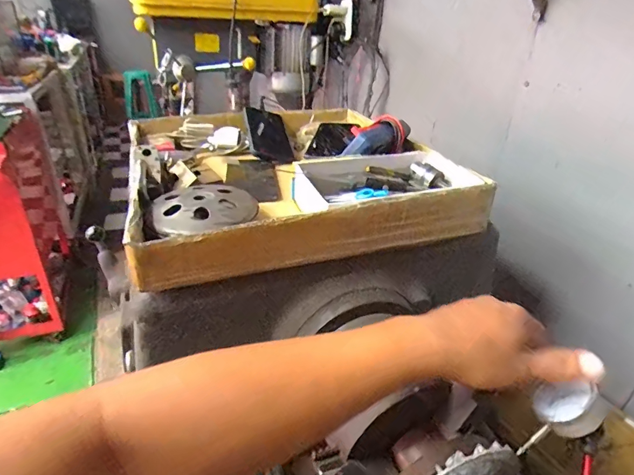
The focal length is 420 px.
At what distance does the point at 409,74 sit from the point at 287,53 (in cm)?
36.8

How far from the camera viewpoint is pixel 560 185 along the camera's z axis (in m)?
0.729

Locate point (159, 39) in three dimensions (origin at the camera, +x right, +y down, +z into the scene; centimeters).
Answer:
(-39.7, -50.0, 104.8)

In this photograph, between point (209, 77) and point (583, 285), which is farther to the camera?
point (209, 77)

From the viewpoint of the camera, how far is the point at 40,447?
0.751ft

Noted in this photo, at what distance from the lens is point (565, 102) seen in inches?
27.88

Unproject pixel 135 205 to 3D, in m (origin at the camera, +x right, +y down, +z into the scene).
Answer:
(-0.190, -0.034, 0.436)

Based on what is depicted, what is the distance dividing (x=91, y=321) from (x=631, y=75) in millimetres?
2081

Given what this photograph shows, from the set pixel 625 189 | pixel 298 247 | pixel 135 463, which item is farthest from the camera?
pixel 625 189

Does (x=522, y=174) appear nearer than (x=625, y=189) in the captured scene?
No

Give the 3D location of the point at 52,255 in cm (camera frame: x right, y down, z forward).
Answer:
(-144.3, 9.6, 227.0)

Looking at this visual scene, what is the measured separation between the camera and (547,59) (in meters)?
0.724

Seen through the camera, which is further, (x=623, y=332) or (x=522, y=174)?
(x=522, y=174)

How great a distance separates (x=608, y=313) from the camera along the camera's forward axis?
678 millimetres

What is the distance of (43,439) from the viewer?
230mm

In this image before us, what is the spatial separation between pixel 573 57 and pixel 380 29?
1.919 feet

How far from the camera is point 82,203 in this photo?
98.21 inches

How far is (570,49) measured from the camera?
2.250 ft

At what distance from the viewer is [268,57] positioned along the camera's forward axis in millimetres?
1226

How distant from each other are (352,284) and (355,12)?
0.968 meters

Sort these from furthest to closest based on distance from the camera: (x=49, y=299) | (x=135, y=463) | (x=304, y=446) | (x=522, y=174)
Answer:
(x=49, y=299)
(x=522, y=174)
(x=304, y=446)
(x=135, y=463)

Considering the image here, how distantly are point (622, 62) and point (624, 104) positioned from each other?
0.063 meters

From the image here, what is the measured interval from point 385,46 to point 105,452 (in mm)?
1175
